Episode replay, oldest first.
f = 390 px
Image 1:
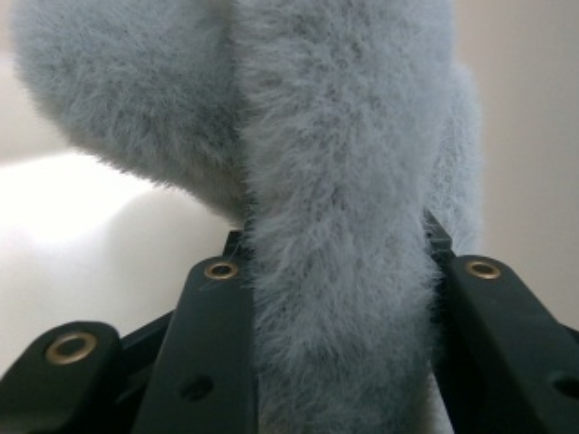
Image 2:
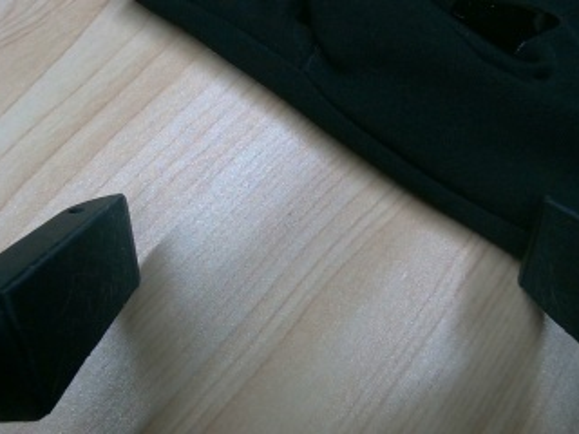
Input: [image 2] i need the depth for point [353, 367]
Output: approx. 8.7 centimeters
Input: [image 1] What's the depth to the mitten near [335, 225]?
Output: approx. 7.3 centimeters
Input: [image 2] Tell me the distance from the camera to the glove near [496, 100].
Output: approx. 9.3 centimeters
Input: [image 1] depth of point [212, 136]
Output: approx. 9.2 centimeters
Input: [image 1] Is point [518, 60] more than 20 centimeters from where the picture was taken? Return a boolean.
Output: true
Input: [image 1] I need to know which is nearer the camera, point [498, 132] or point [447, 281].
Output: point [447, 281]
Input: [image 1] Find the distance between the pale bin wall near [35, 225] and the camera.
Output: approx. 17.1 centimeters
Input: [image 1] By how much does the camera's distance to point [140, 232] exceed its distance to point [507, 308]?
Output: approx. 12.1 centimeters
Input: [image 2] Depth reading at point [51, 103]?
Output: approx. 11.6 centimeters
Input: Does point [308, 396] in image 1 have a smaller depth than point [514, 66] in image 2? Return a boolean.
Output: true
